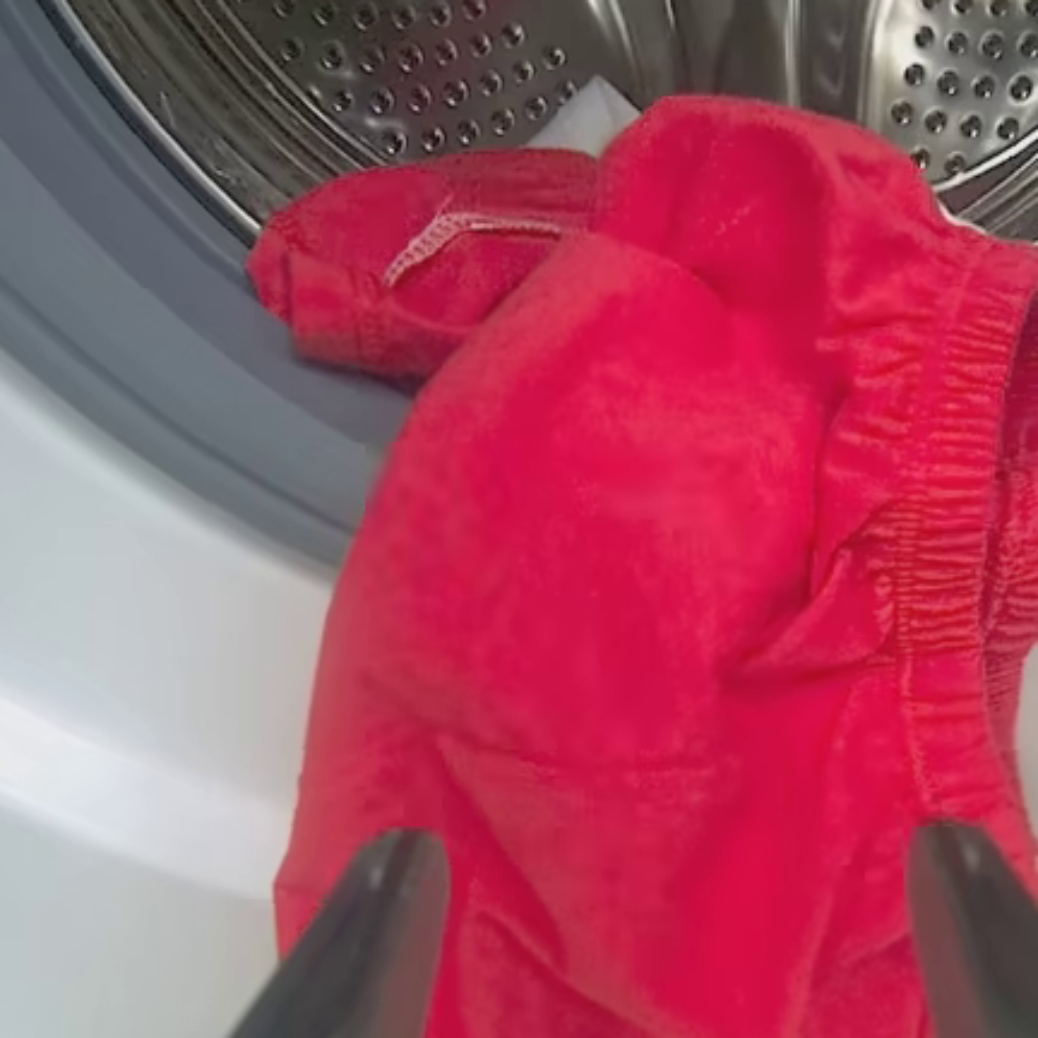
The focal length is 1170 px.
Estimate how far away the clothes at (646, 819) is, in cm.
21.4
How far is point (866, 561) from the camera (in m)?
0.207
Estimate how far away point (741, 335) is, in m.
0.226
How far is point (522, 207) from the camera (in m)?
0.282
